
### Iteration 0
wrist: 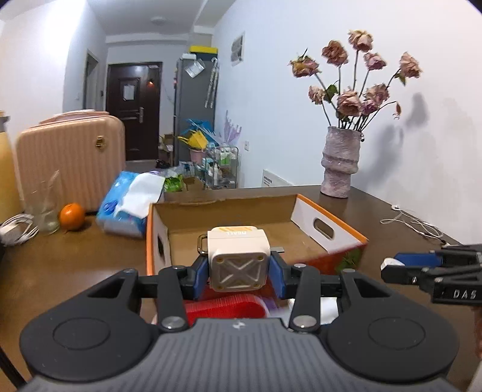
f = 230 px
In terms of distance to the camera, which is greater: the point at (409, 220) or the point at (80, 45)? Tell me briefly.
I think the point at (80, 45).

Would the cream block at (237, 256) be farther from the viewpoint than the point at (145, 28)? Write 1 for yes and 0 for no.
0

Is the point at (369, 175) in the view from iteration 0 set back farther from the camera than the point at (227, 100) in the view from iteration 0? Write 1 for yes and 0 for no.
0


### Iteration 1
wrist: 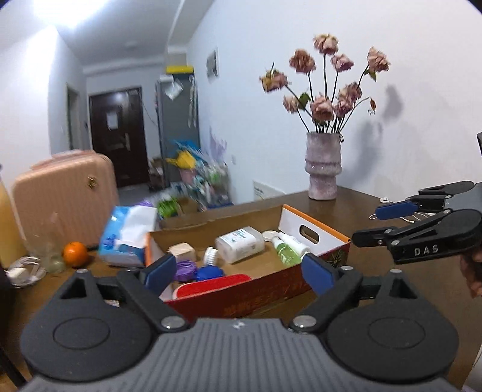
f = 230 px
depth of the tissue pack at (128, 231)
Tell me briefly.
It's roughly 0.44 m from the lens.

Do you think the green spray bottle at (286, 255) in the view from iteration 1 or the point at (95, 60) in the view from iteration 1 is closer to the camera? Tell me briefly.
It's the green spray bottle at (286, 255) in the view from iteration 1.

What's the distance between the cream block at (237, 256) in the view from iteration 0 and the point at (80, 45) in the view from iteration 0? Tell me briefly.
Around 3.46 m.

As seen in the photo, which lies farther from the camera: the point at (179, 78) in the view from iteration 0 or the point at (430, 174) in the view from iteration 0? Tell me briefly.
The point at (179, 78) in the view from iteration 0 is the farther one.

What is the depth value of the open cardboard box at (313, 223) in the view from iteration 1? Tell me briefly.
Around 0.45 m.

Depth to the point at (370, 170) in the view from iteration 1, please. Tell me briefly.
It's roughly 0.78 m from the lens.

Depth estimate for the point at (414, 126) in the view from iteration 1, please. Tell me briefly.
Looks like 0.56 m.

